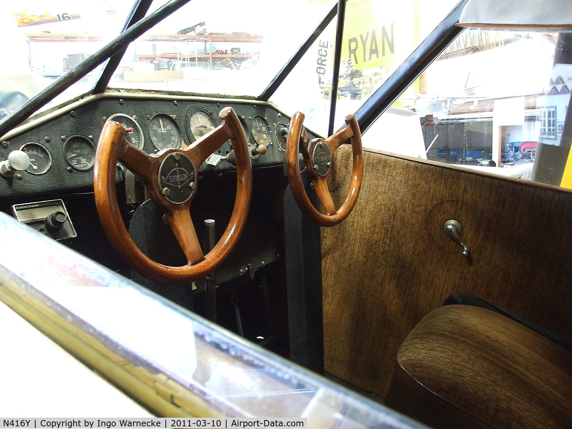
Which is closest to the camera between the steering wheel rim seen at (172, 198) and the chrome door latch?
The steering wheel rim.
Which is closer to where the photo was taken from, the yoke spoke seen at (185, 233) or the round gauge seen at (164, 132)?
The yoke spoke.
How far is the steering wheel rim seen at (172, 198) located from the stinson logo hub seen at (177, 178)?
3.5 cm.
